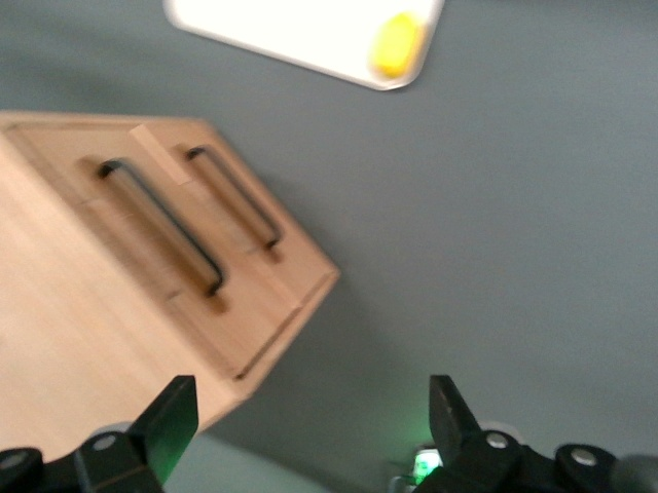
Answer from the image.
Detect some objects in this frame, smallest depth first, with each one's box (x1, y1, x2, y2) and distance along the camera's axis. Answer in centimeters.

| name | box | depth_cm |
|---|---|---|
| wooden drawer cabinet | [0, 113, 338, 458] | 36.4 |
| yellow block | [370, 12, 425, 79] | 52.2 |
| white tray | [163, 0, 443, 90] | 55.1 |

